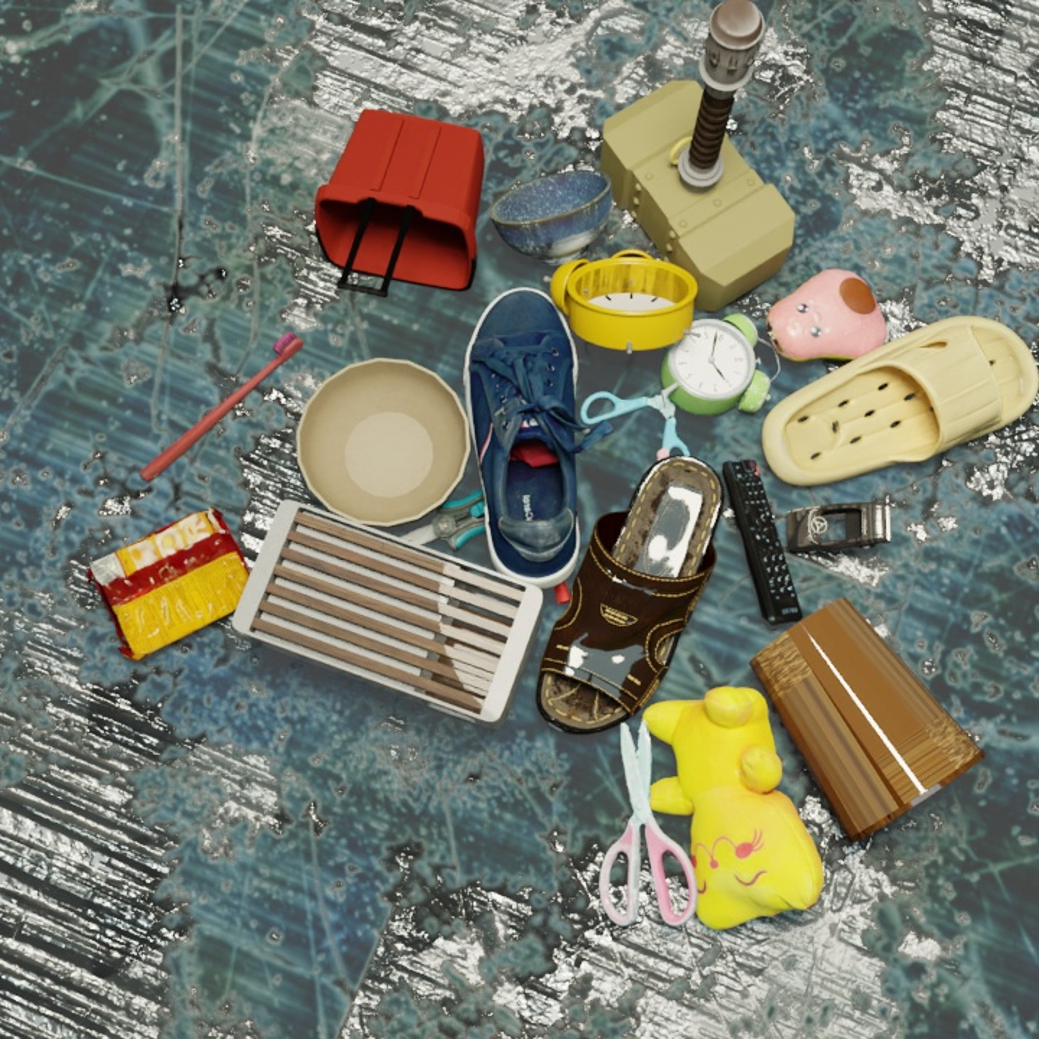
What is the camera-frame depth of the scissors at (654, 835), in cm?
111.4
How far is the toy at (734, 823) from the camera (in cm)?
110.2
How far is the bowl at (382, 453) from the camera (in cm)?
118.0
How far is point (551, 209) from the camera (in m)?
1.179
